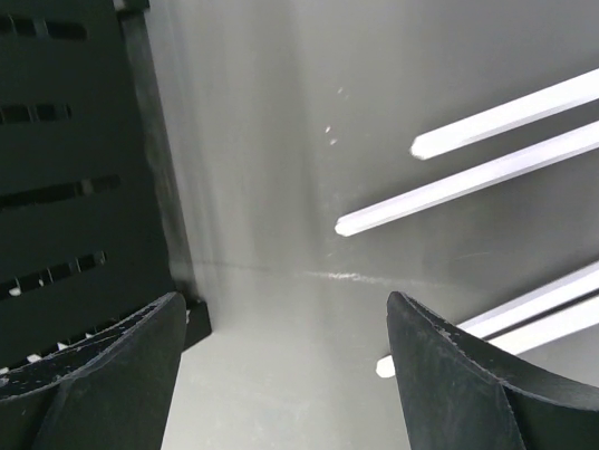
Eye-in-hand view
[INFO] lens-to-pixel 193,72 distance: 0.20 m
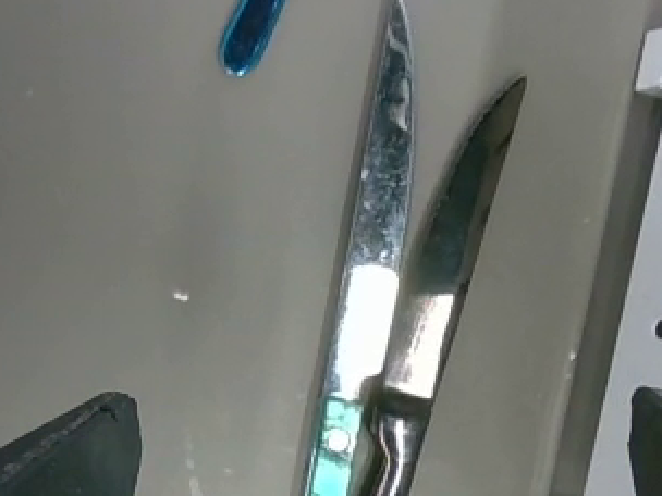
[INFO] lens-to-pixel 186,383 distance: 0.24 m
